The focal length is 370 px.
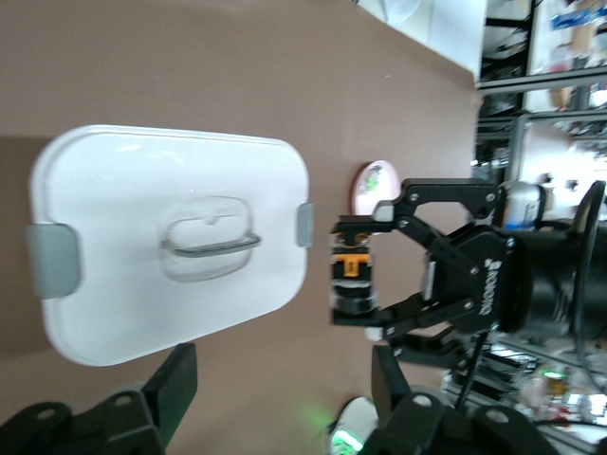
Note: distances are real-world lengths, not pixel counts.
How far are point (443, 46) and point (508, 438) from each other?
1227mm

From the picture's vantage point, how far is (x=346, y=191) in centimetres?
84.8

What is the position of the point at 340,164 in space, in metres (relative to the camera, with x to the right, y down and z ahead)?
(0.077, -0.150, 0.820)

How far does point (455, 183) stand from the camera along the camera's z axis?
24.5 cm

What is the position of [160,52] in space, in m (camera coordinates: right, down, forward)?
(-0.202, -0.248, 0.505)

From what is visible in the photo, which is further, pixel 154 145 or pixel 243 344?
pixel 243 344

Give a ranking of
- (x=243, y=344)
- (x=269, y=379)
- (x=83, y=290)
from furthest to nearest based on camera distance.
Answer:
(x=269, y=379) > (x=243, y=344) > (x=83, y=290)

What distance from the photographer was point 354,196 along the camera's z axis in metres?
0.855

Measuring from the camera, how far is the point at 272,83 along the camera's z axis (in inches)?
25.68

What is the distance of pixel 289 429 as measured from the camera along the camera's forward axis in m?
0.818

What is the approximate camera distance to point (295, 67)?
68.4cm

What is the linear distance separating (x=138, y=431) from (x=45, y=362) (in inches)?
18.87

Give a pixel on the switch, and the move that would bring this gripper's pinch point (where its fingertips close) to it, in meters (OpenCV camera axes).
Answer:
[351, 271], offset (0.042, -0.034, 0.094)

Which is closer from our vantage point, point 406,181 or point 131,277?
point 406,181

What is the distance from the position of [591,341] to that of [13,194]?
550 mm

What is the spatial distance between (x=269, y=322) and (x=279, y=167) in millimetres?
359

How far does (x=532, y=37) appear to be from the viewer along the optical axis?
184.4cm

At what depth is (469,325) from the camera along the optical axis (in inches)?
9.81
